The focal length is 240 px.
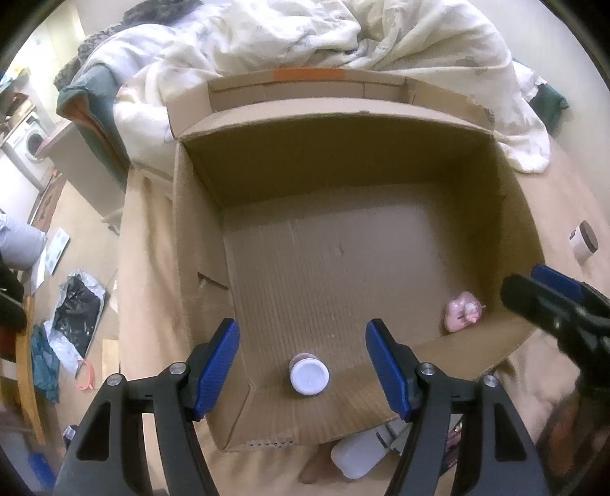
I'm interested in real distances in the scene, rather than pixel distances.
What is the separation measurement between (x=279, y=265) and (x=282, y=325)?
0.053 meters

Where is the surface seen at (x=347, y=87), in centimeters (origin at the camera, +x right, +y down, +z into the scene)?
(6.2, -23.9, 25.9)

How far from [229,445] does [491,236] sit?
28.9cm

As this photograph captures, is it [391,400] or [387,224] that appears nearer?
[391,400]

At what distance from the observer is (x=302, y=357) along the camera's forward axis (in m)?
0.177

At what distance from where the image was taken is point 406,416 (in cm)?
5.9

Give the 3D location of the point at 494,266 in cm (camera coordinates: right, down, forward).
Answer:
(21.1, 0.7, 19.4)

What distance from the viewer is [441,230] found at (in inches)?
9.16

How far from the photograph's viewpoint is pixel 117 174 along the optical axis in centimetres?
33.8

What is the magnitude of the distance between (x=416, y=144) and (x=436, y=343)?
182mm

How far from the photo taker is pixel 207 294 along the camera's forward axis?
0.445 ft

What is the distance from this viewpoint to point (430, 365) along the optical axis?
0.238 feet

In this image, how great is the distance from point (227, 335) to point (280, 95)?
291 mm

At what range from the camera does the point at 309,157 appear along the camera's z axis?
0.555 feet

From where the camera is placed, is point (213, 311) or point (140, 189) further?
point (140, 189)

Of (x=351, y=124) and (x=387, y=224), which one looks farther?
(x=387, y=224)

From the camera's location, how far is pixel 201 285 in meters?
0.127

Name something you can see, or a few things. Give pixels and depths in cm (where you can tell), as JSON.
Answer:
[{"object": "white pill bottle", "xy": [309, 377], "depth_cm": 14.5}, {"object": "open cardboard box", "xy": [336, 126], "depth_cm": 14.1}, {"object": "rumpled white duvet", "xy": [305, 41]}, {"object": "toy", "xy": [463, 315], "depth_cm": 19.4}, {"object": "small brown-lidded jar", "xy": [583, 240]}]
